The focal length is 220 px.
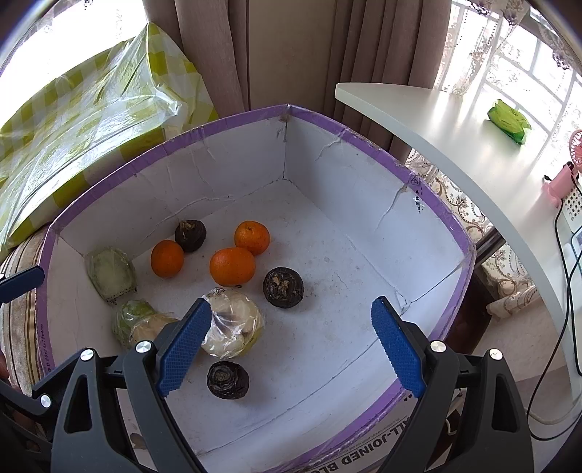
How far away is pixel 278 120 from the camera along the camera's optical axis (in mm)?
228

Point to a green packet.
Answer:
(509, 119)

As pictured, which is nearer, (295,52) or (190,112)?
(190,112)

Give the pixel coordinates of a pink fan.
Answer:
(567,171)

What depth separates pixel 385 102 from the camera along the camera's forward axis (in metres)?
0.238

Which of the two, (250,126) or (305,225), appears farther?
(305,225)

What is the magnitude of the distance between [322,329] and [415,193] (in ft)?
0.499

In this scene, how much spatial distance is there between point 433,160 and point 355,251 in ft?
0.448

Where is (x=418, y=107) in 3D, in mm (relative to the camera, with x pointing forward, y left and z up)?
(252, -186, 198)

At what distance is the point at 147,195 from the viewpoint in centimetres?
19.8

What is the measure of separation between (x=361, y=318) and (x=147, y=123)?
345 mm

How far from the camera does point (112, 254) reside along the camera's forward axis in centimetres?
17.9

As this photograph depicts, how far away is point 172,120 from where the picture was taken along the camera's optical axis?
8.65 inches

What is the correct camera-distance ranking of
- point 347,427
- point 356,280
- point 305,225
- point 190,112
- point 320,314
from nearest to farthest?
point 347,427 → point 320,314 → point 356,280 → point 305,225 → point 190,112

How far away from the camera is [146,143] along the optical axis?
20.4 cm

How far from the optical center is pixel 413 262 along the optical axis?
0.196 m

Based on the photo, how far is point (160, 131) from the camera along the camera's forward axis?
0.680 feet

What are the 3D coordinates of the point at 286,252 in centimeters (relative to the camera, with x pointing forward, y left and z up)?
(25.0, 0.7, -1.2)

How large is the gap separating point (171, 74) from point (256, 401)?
0.482 m

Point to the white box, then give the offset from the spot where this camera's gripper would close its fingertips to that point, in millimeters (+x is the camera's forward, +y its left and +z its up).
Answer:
[363, 152], offset (66, -66, 122)
